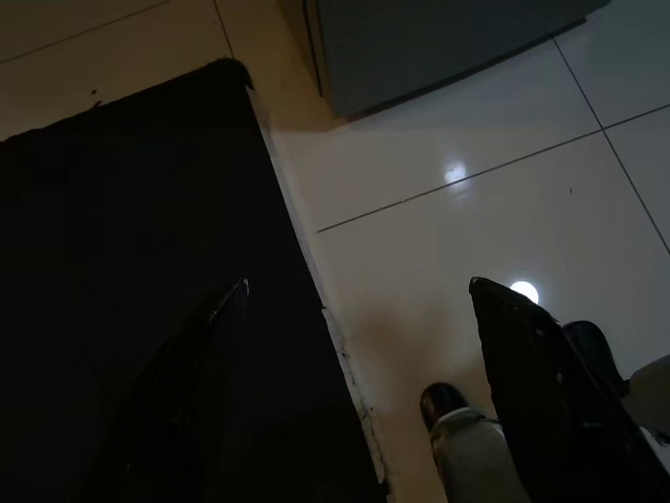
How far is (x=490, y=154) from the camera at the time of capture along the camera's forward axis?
69.8cm

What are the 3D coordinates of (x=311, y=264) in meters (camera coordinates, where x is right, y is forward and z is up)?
(-0.049, 0.674, -0.028)

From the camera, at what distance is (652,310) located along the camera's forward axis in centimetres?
63.2

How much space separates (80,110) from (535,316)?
90.7cm

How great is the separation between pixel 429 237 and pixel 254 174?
30.7cm

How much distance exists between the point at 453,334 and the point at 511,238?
178 millimetres

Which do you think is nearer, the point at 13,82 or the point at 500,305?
the point at 500,305

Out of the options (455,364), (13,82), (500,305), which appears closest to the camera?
(500,305)

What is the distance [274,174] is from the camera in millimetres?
704

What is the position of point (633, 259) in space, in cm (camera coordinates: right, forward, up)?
(45.2, 65.0, -2.0)

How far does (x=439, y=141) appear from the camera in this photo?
707 mm

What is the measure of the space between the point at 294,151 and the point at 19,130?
0.528 metres

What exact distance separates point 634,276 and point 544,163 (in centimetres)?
22.1

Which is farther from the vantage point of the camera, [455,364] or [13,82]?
[13,82]

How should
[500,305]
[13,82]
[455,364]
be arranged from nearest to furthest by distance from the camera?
1. [500,305]
2. [455,364]
3. [13,82]

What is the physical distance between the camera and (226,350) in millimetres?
91

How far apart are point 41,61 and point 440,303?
886 mm

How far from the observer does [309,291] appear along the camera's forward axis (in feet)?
2.178

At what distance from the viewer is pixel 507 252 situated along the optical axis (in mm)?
663

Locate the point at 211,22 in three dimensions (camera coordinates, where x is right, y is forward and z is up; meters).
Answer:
(-0.244, 0.781, 0.418)

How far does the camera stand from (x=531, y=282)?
649mm

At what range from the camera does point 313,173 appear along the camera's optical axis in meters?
0.704
